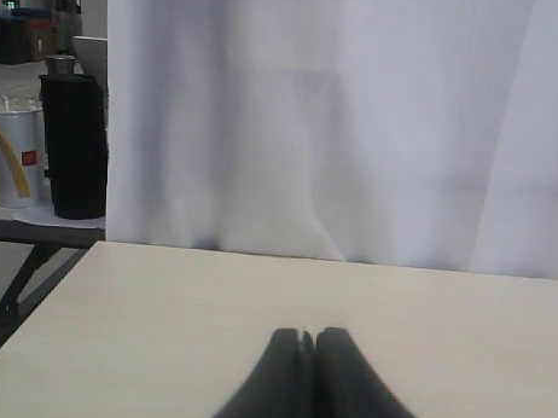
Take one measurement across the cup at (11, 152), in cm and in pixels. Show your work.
Real size ≈ 14.6 cm
Edge pixels: (4, 98), (19, 207)
Size in the image = √((19 - 4)² + (207 - 98)²) = 110 px
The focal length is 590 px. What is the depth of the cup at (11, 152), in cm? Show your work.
Distance from the camera = focal length × real size / size in the image = 590 × 14.6 / 110 = 78.3 cm
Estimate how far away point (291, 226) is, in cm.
69.6
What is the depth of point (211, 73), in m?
0.621
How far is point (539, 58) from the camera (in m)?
0.621
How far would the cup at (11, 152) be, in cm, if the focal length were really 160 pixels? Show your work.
Distance from the camera = focal length × real size / size in the image = 160 × 14.6 / 110 = 21.2 cm
